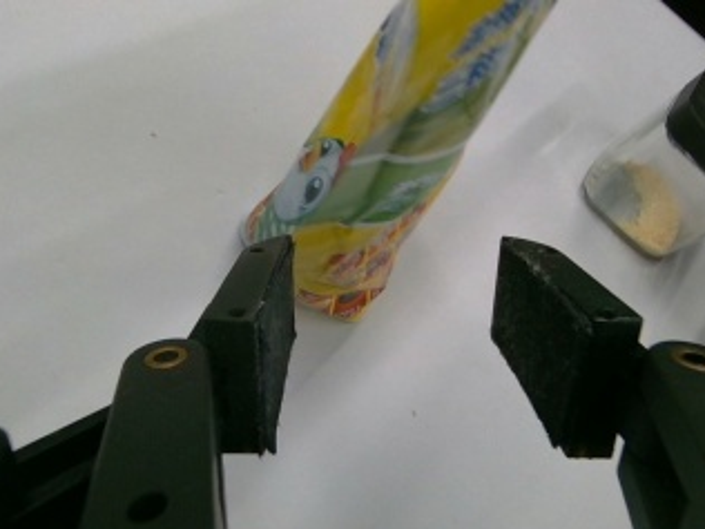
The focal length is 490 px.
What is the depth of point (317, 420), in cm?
20.1
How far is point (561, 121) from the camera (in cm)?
34.6
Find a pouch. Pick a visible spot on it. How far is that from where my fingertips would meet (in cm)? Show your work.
Where the fingertips would meet: pixel (391, 276), depth ~ 11.2 cm
Pouch: pixel (387, 157), depth ~ 15.3 cm
Forward = object depth - fingertip depth = 15.3 - 11.2 = 4.1 cm
Right of the fingertips ~ 0.2 cm
Down from the fingertips ~ -3.7 cm
Total distance = sqrt(forward**2 + right**2 + down**2) = sqrt(4.1**2 + 0.2**2 + (-3.7)**2) = 5.5 cm
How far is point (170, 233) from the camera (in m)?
0.21
